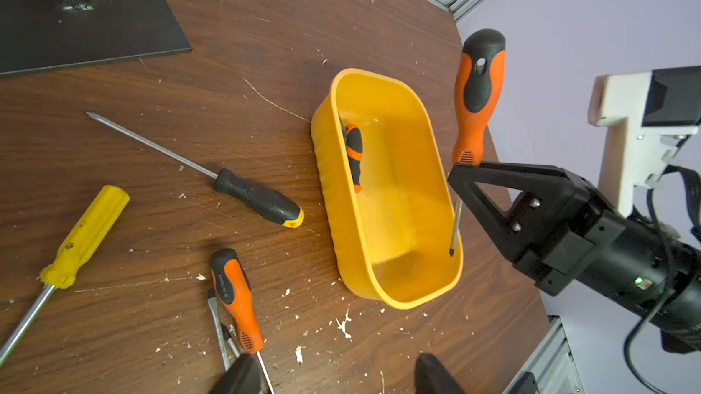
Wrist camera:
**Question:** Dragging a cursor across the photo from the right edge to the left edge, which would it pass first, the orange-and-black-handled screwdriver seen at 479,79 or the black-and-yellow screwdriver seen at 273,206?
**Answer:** The orange-and-black-handled screwdriver.

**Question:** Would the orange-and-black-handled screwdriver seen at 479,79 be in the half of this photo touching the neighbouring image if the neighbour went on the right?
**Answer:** Yes.

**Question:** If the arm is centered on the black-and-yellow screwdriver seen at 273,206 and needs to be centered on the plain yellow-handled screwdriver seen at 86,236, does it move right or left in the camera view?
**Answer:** Left.

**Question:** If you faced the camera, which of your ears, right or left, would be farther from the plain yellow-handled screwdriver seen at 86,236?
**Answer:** Left.

